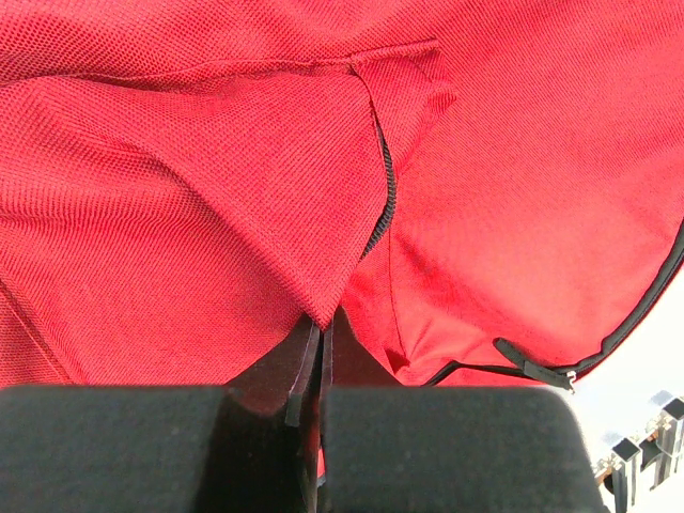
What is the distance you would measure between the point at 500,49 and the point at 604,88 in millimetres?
62

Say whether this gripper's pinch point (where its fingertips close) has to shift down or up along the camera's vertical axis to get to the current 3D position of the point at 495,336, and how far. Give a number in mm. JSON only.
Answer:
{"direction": "down", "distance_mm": 34}

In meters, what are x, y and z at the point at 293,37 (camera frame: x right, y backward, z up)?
(-0.017, -0.135, 0.073)

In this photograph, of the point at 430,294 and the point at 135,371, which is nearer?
the point at 135,371

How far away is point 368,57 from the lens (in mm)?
147

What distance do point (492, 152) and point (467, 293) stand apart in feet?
0.298

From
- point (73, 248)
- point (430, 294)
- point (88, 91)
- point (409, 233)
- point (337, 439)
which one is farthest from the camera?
point (430, 294)

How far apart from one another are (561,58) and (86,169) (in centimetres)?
19.0

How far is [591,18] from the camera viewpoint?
0.547 feet

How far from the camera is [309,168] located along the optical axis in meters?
0.136

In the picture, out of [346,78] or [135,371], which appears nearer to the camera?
[346,78]

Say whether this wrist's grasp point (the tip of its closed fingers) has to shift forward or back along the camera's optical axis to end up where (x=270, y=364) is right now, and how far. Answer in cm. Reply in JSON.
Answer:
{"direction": "back", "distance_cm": 5.8}

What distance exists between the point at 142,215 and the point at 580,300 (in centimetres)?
26.4

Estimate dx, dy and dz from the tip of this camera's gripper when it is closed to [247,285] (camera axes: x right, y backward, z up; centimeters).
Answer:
(-3.2, -1.6, 0.9)

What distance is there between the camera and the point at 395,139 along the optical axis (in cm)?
15.0

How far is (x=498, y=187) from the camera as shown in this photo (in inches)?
8.22

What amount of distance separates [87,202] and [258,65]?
7.1cm

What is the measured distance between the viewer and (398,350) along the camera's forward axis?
26.9 centimetres

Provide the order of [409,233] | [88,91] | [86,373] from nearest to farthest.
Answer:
[88,91] < [86,373] < [409,233]

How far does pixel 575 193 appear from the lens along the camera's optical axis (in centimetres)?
22.4

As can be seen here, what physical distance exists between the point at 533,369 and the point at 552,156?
0.167 meters

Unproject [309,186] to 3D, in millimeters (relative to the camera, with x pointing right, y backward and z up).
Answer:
(-12, -137, 25)

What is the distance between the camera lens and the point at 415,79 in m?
0.156

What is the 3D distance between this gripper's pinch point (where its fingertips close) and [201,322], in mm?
58

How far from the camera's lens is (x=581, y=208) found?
9.11 inches

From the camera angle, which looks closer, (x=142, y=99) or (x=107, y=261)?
(x=142, y=99)

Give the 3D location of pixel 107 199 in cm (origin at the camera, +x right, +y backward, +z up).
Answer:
(-7.7, -13.5, 2.0)
